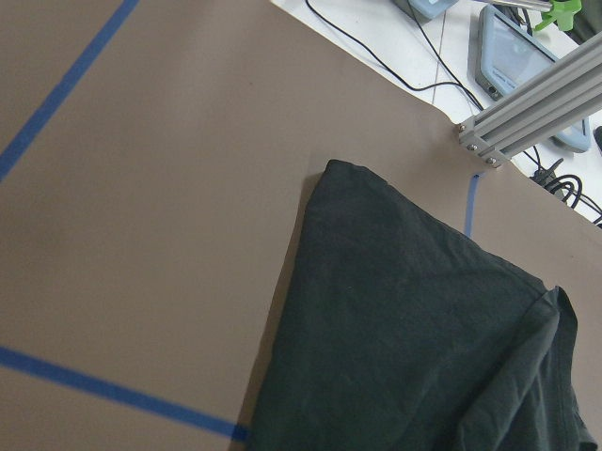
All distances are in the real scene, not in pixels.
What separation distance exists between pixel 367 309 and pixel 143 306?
0.183m

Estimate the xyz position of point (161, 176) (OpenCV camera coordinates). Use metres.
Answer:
(-0.105, -0.039, 0.328)

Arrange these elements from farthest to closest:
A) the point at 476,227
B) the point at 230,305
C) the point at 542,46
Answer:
the point at 542,46 → the point at 476,227 → the point at 230,305

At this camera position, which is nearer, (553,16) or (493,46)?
(493,46)

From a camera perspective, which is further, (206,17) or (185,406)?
(206,17)

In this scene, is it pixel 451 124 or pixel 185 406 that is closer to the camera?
pixel 185 406

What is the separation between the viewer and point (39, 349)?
0.254 meters

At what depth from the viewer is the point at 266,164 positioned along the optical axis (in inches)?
14.92

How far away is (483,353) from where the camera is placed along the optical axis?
42.3cm

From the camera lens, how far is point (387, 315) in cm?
38.3

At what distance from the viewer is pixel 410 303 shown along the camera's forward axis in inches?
15.72

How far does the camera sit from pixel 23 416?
0.240 m

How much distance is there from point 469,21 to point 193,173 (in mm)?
764

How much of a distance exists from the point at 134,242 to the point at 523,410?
38.7 cm

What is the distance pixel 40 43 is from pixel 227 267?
213 mm

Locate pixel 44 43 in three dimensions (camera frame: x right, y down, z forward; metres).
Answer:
(-0.189, -0.136, 0.320)

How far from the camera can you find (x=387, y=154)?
1.508 feet

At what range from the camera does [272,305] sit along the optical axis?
33.4 cm

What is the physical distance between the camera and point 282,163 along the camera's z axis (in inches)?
15.30

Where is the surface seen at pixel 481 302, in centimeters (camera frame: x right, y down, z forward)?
(18.3, 7.6, 44.7)

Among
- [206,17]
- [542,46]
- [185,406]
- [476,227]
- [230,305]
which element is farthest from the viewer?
[542,46]

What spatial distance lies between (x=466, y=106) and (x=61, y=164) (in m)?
0.660

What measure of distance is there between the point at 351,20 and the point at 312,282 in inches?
19.71
